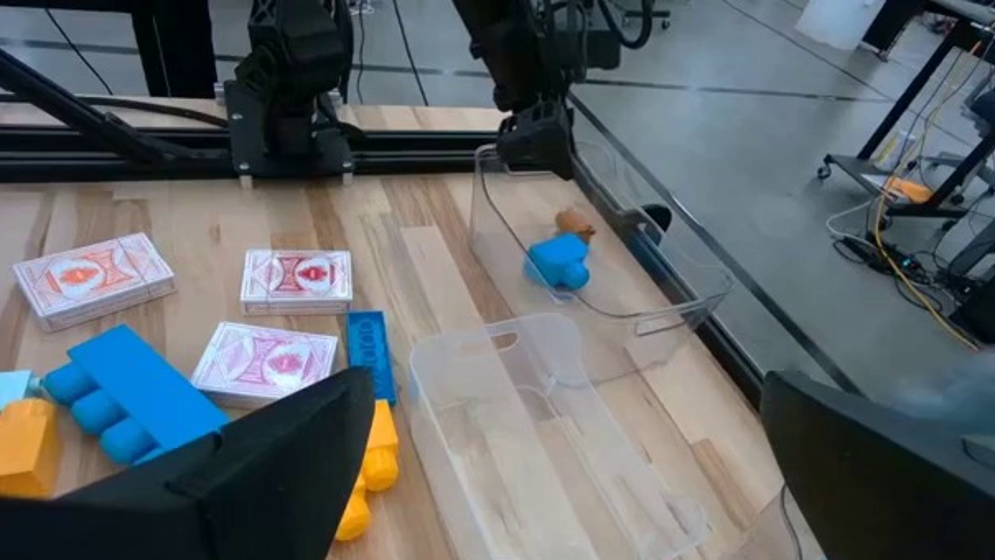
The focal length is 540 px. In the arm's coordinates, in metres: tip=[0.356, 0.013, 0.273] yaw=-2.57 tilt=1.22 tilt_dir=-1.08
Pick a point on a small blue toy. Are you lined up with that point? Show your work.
Small blue toy: at (134, 402)
Going straight down, the gripper lands: below the picture
Error right in the picture ≈ -0.215 m
Error up in the picture ≈ 0.148 m
Picture right, in the arm's axes = (cos(yaw), sin(yaw)) = (cos(-2.57), sin(-2.57)) = (-0.841, -0.541)
Picture up, in the arm's axes = (-sin(yaw), cos(yaw)) = (0.541, -0.841)
Move = error right × picture right + error up × picture up = -0.215 × (-0.841, -0.541) + 0.148 × (0.541, -0.841) = (0.261, -0.008) m
Target = tip + move = (0.356, 0.013) + (0.261, -0.008) = (0.617, 0.005) m
Length of the move = √(0.261² + (-0.008)²) = 0.261 m
Lined up (within 0.02 m)? 0.261 ≥ 0.02, so no
